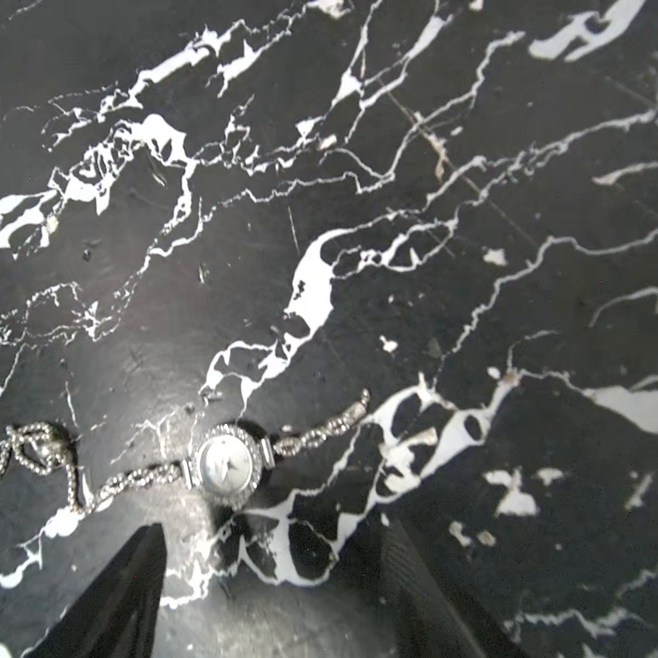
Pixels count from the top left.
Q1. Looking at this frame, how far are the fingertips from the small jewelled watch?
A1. approx. 3.2 cm

